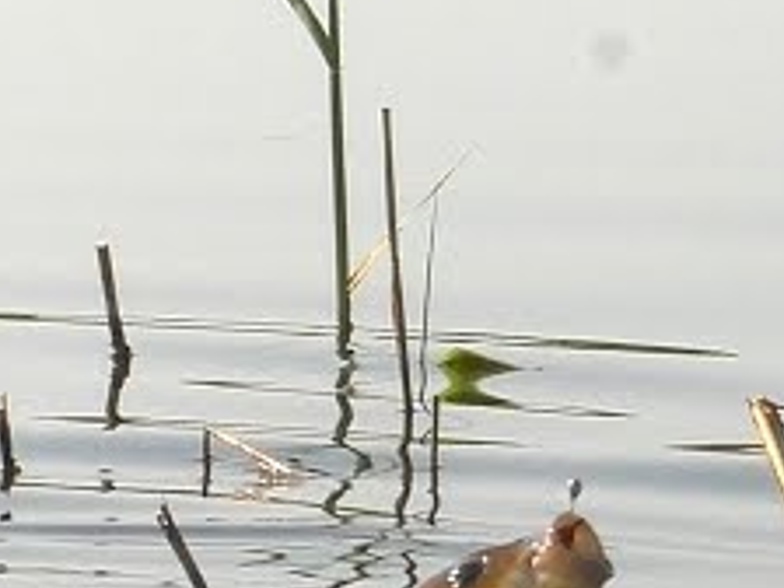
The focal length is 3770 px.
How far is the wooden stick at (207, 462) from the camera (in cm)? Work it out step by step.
Edges: (206, 428), (206, 495)
Physical span ≈ 12.6 cm
Span in pixels = 495 − 428 = 67 px
Depth = focal length × physical span ÷ span in pixels = 3770 × 12.6 ÷ 67 = 709.0 cm
